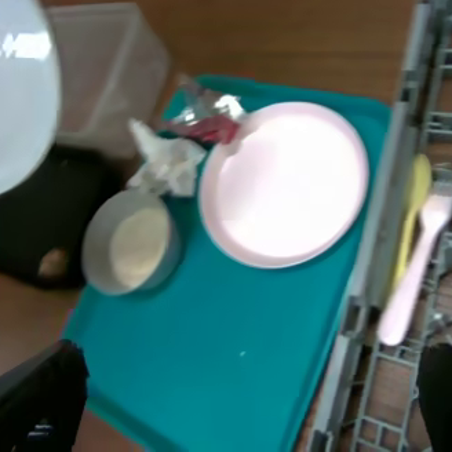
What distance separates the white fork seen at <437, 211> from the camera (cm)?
38.3
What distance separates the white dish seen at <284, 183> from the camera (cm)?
48.9
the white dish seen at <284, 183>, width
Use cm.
18.9
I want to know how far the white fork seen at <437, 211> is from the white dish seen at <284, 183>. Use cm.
16.5
